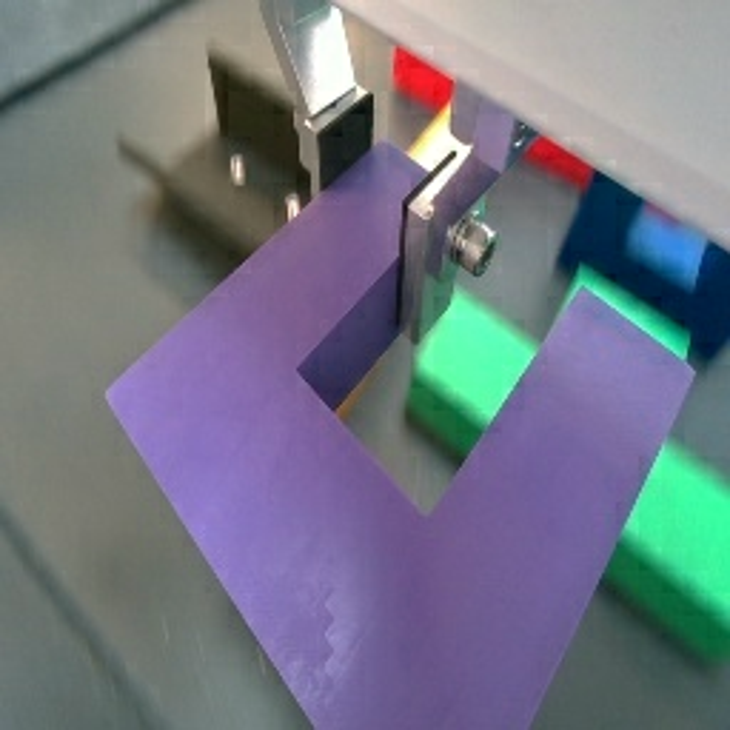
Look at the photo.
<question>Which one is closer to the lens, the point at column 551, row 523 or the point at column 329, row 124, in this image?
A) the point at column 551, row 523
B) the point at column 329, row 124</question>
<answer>A)</answer>
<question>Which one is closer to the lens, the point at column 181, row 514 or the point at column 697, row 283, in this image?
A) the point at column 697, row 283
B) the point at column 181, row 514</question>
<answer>B)</answer>
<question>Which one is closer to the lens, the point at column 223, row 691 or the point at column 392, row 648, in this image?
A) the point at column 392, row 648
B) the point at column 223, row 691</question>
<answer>A)</answer>
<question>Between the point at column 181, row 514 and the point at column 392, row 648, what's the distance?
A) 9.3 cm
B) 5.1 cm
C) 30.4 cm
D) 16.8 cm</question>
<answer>B)</answer>
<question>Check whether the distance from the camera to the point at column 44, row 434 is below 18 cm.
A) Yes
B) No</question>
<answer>B)</answer>
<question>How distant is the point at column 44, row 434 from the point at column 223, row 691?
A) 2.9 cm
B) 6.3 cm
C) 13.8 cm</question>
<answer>C)</answer>
